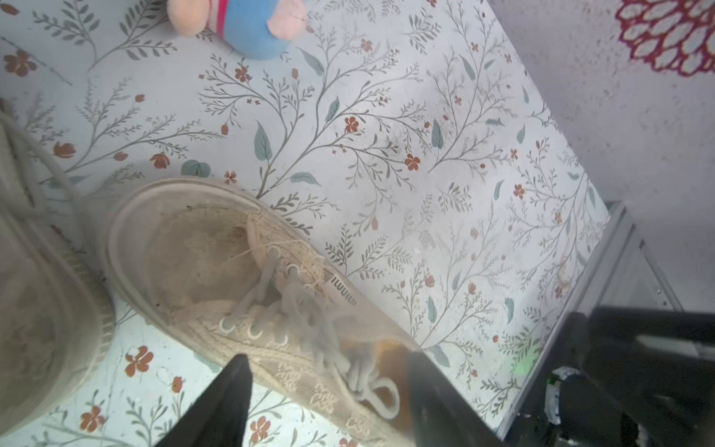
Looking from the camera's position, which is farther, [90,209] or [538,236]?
[538,236]

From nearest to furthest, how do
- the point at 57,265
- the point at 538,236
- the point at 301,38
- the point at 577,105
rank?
1. the point at 57,265
2. the point at 301,38
3. the point at 538,236
4. the point at 577,105

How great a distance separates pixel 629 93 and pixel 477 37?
0.22m

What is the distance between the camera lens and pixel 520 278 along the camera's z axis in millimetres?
321

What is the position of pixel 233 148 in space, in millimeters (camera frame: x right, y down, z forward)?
(-100, -56, 199)

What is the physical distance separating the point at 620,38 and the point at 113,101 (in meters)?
0.55

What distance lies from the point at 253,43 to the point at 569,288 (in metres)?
0.44

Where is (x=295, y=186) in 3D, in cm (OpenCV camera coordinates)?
(-5.4, -2.9, 21.7)

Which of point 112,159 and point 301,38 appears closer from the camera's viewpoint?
point 112,159

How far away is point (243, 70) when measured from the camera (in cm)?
21.0

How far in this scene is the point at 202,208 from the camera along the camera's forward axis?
154 millimetres

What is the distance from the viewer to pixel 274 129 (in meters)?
0.22

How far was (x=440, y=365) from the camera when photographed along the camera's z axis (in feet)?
0.84

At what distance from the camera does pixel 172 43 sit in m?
0.19

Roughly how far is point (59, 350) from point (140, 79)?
0.560ft

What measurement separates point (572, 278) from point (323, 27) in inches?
16.36

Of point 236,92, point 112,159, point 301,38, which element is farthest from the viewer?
point 301,38

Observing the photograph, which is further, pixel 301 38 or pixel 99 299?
pixel 301 38

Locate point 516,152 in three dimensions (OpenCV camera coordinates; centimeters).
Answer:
(20.1, -8.6, 35.0)

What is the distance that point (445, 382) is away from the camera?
80 millimetres

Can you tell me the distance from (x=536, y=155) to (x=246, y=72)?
36.7 centimetres

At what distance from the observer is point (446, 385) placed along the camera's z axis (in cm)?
7.8

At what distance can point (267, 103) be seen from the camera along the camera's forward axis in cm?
21.6
